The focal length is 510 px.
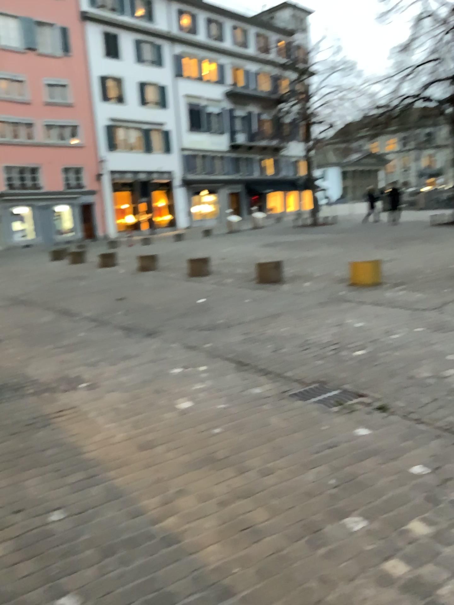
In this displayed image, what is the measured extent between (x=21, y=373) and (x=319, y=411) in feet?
9.07

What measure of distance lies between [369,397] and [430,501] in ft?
4.66

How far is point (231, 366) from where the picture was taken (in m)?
4.72

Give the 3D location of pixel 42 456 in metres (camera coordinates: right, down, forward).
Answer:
(-1.11, 0.97, 3.07)

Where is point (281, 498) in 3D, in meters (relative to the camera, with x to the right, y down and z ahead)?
(0.27, 0.99, 2.47)

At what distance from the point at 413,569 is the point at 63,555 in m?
1.42

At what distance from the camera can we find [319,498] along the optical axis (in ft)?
8.05

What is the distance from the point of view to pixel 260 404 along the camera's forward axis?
3.77m

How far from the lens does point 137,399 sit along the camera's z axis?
3.95m

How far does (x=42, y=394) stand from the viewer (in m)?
4.12

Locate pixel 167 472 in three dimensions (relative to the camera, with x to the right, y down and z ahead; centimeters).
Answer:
(-32, 98, 280)

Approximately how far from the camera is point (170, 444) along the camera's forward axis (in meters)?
3.15

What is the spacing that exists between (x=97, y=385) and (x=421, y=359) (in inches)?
112

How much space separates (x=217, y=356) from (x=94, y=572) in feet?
9.90

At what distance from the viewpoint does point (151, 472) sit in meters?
2.81

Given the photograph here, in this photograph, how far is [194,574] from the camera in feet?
6.40

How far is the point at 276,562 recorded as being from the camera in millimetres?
2006
